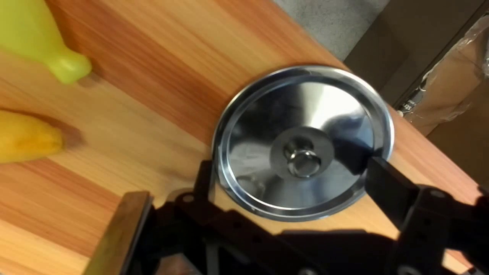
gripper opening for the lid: 10.2 cm.
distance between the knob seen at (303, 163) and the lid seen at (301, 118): 2.5 cm.
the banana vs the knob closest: The banana.
